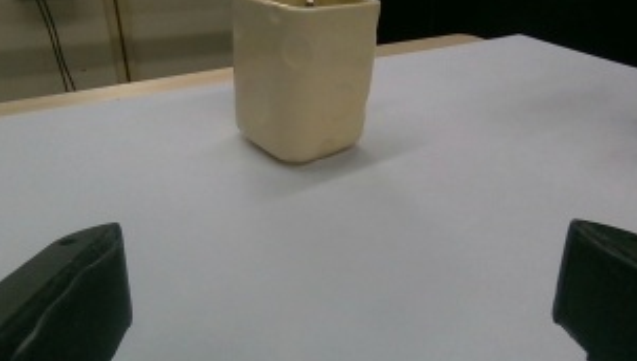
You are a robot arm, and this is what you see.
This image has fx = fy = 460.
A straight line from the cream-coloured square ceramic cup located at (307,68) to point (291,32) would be 2.4cm long.
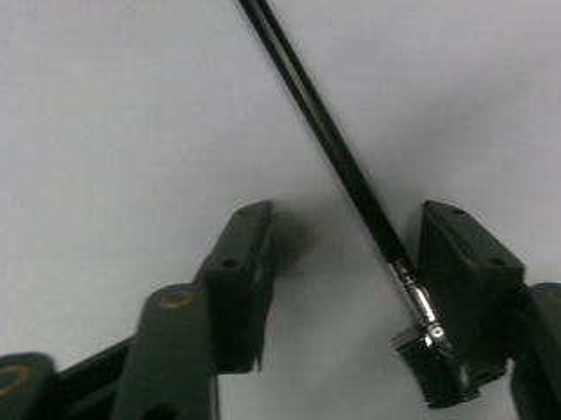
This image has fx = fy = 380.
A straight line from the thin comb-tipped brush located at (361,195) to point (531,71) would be 5.4cm long.
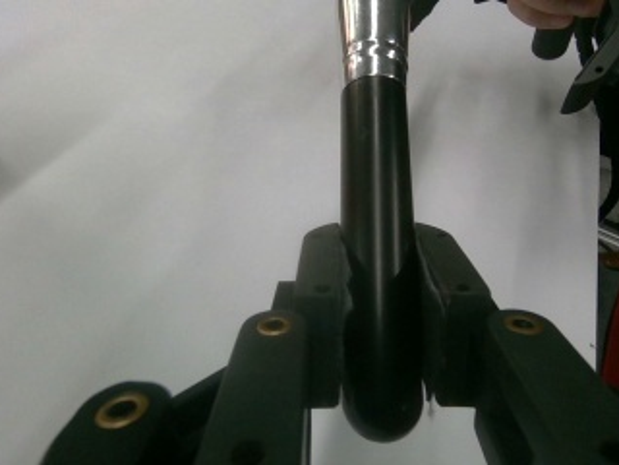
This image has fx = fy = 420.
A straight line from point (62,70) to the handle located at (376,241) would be 27.5cm long.
